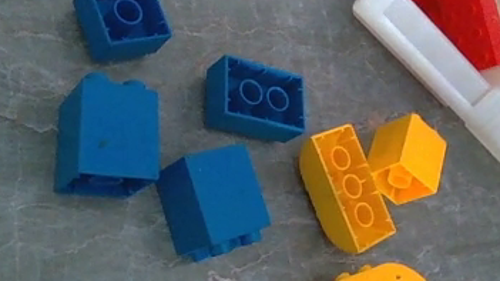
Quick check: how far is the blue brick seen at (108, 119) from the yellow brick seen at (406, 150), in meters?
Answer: roughly 0.171m
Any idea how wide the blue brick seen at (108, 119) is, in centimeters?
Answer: roughly 4.0cm
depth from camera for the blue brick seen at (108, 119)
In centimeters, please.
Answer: roughly 21.6cm
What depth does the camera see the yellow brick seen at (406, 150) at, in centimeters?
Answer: roughly 31.8cm
